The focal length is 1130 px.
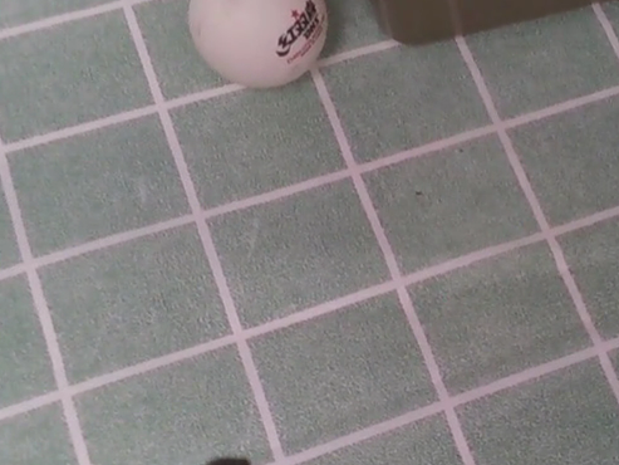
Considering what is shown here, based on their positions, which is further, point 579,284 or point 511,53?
point 511,53

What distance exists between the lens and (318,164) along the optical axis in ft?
1.132

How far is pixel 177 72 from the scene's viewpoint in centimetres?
35.9

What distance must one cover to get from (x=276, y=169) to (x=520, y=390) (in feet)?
0.323

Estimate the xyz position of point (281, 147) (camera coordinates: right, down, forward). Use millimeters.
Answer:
(-8, -26, 348)

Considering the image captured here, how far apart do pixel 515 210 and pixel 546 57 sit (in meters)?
0.056

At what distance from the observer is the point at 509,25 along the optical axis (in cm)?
36.2

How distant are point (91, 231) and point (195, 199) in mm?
30

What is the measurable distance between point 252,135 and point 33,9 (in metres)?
0.080

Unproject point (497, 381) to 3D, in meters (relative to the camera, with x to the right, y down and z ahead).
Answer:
(0.053, 0.042, 0.315)

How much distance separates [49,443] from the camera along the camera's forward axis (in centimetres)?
31.3

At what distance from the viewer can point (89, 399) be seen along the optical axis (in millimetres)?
318

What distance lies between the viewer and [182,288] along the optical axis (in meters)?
0.330

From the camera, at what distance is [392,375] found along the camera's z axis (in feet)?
1.040

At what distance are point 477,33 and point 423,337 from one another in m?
0.105

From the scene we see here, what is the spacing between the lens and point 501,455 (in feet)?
1.004

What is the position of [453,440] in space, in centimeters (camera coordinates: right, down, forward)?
(3.9, 5.7, 30.8)

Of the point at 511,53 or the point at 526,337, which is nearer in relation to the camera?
the point at 526,337

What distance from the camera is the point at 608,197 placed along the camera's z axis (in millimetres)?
337

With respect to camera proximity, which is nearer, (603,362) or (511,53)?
(603,362)

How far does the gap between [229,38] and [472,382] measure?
0.121 metres
